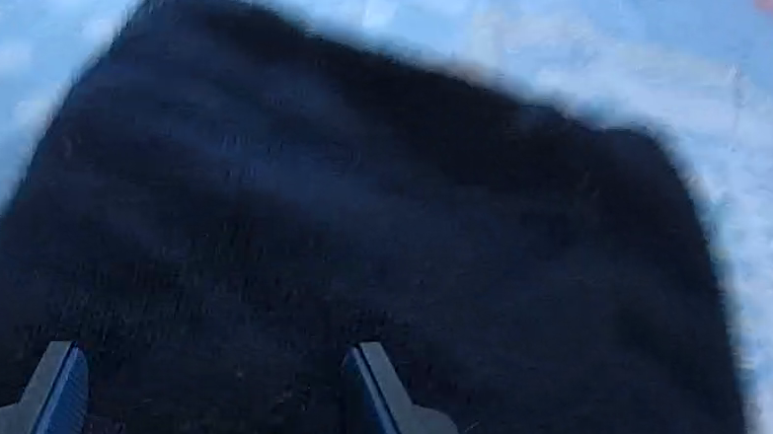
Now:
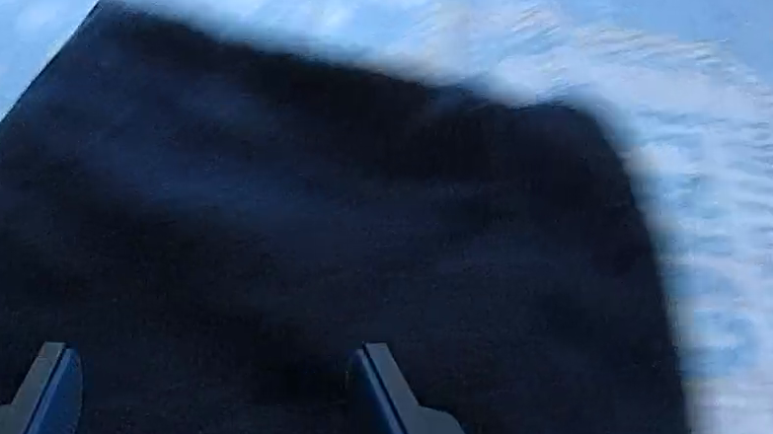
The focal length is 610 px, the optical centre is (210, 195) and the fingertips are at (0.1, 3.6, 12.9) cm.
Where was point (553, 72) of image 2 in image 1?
[592, 88]
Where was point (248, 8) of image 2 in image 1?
out of view
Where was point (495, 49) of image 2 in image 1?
[531, 60]
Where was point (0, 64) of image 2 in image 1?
[31, 40]
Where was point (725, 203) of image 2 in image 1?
[747, 227]
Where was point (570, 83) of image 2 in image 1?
[609, 100]
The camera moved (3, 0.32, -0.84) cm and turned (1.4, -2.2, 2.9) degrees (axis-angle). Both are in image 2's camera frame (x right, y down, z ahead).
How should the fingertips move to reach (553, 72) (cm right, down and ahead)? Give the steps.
Same point in image 1: (592, 88)
Lens distortion: too large to triangulate
Depth ≈ 28.7 cm
Right of the camera ≈ 18.5 cm
Down from the camera ≈ -6.6 cm
Offset = (right, down, depth) − fingertips = (18.5, -6.6, 28.7) − (0.1, 3.6, 12.9) = (18.4, -10.2, 15.8) cm
Between the fingers? no
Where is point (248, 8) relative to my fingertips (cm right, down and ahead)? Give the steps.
Same point in image 1: out of view, so can't triangulate
Depth ≈ 34.4 cm
Right of the camera ≈ 2.2 cm
Down from the camera ≈ -10.9 cm
Offset = (right, down, depth) − fingertips = (2.2, -10.9, 34.4) − (0.1, 3.6, 12.9) = (2.1, -14.5, 21.5) cm
Between the fingers? no
